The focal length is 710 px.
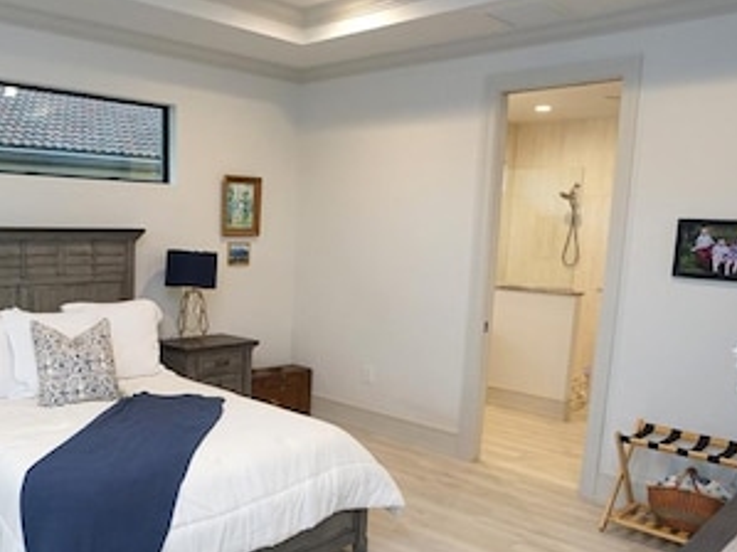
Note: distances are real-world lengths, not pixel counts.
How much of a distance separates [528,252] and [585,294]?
717 mm

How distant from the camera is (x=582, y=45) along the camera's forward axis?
432cm

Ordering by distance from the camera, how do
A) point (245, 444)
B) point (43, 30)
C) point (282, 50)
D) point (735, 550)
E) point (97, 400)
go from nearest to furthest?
point (735, 550) → point (245, 444) → point (97, 400) → point (43, 30) → point (282, 50)

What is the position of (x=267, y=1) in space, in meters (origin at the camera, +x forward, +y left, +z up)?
(4.39, 0.64, 1.62)

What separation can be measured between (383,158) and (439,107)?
1.75ft

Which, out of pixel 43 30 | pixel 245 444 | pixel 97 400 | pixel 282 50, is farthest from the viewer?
pixel 282 50

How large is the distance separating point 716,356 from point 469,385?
1.43 metres

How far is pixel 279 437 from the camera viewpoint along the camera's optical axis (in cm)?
288

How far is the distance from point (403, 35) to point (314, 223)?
1.61m

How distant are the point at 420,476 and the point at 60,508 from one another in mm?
2692

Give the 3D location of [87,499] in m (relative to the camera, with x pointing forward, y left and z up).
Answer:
(2.18, 0.93, -0.74)

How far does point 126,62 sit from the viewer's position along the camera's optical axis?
14.5ft

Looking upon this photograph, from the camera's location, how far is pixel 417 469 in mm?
4569

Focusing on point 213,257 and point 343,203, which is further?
point 343,203

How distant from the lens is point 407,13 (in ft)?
13.8

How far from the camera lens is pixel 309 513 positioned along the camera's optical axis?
2.83 meters

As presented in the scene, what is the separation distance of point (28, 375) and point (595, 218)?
5094mm

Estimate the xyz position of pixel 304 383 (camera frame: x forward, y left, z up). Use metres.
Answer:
(5.34, 0.51, -0.83)

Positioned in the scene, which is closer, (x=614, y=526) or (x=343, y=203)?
(x=614, y=526)

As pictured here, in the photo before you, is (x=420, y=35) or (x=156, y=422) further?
(x=420, y=35)

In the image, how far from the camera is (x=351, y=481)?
120 inches

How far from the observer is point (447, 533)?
3.62m

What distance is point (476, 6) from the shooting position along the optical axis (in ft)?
13.0
